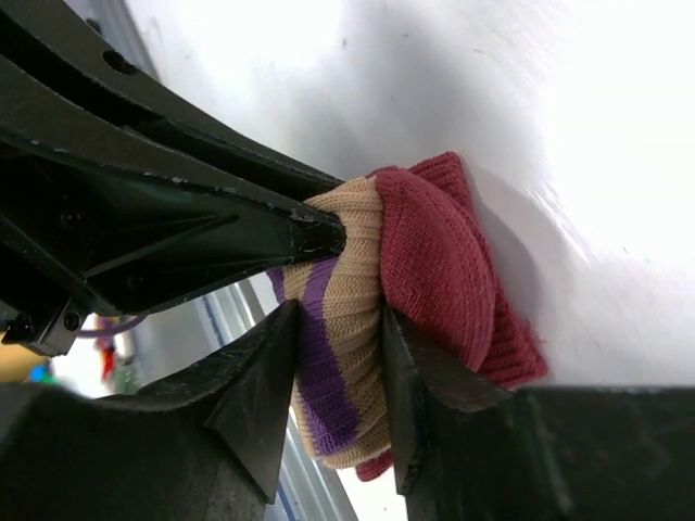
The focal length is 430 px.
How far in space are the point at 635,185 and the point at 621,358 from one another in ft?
0.138

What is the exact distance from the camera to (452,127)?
131 mm

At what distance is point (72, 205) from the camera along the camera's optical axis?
0.121m

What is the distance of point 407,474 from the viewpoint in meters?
0.084

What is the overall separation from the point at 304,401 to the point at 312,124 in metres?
0.119

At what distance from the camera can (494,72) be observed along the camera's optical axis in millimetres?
117

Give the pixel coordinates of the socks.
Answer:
[424,261]

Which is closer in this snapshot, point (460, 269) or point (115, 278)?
point (460, 269)

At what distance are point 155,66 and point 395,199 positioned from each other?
330 millimetres

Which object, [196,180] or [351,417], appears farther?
[351,417]

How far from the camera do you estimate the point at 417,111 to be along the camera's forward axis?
0.463 feet

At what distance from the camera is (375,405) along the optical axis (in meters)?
0.135

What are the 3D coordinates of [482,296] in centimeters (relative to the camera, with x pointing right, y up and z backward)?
(3.4, -1.0, -11.3)

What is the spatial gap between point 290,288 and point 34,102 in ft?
0.272

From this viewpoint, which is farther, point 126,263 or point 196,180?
point 126,263

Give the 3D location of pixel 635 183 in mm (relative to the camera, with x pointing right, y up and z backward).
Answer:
(63, 17, -95)

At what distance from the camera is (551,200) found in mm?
111

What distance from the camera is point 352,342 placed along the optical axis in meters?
0.133
